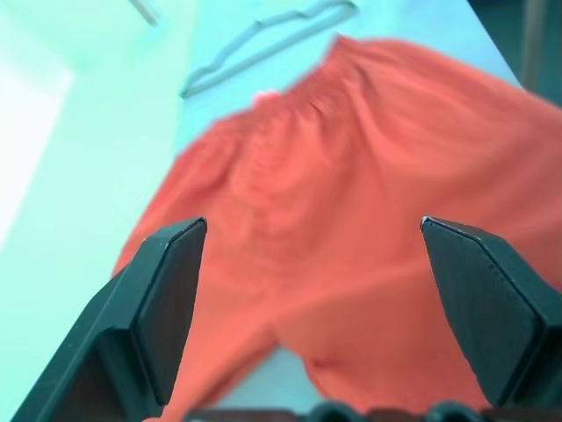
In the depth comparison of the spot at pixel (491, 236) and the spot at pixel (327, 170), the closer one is the spot at pixel (491, 236).
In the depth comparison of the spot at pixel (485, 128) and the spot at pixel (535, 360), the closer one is the spot at pixel (535, 360).
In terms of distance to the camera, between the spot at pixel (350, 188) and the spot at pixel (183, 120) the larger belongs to the spot at pixel (183, 120).
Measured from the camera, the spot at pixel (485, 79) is 27 cm away.
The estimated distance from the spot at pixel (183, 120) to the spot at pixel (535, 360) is 53 cm.
